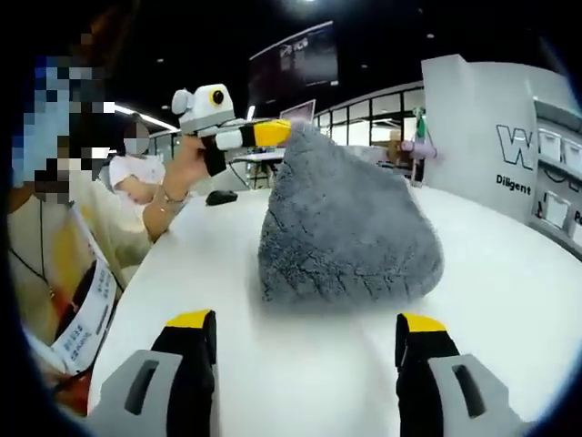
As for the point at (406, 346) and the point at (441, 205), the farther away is the point at (441, 205).
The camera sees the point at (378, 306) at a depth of 16.6 cm.
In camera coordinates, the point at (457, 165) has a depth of 178.2 cm.
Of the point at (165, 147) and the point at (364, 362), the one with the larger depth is the point at (165, 147).
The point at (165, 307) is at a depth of 15.0 cm.
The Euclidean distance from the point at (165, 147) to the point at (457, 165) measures 828.7 cm.
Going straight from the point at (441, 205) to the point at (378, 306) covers 60.5 cm.
